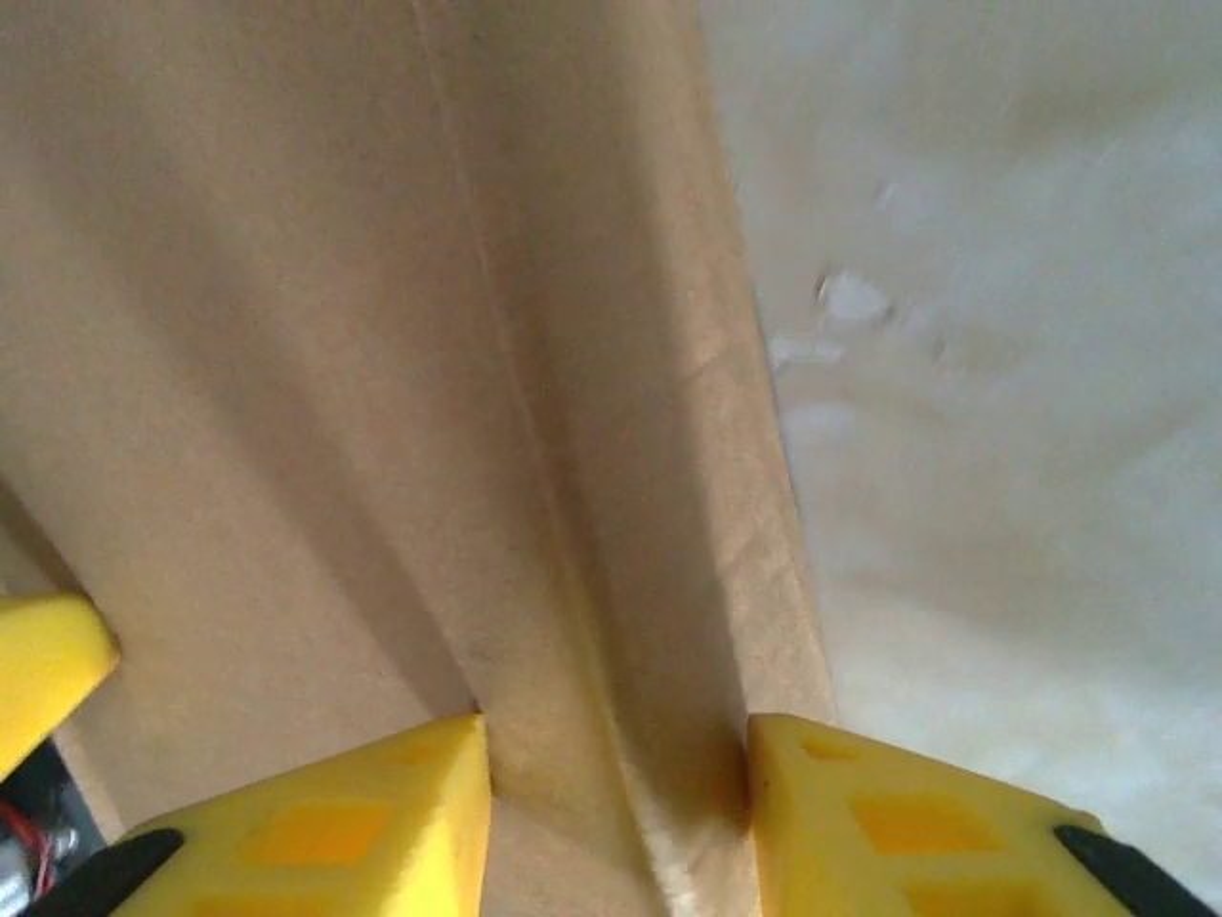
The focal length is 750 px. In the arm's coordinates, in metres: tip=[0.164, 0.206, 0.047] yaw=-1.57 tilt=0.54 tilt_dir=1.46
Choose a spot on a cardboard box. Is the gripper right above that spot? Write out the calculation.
Cardboard box: at (316, 495)
Going straight down, the gripper lands at: (616, 750)
Error right in the picture: about -0.043 m
Error up in the picture: about 0.027 m
Picture right, in the arm's axes = (cos(yaw), sin(yaw)) = (cos(-1.57), sin(-1.57)) = (0.001, -1.000)
Picture up, in the arm's axes = (-sin(yaw), cos(yaw)) = (1.000, 0.001)
Move = error right * picture right + error up * picture up = -0.043 * (0.001, -1.000) + 0.027 * (1.000, 0.001) = (0.027, 0.043) m
New position = tip + move = (0.164, 0.206) + (0.027, 0.043) = (0.191, 0.249) m
Length of the move = sqrt(0.027^2 + 0.043^2) = 0.051 m
Lined up (within 0.02 m)? 0.051 >= 0.02, so no
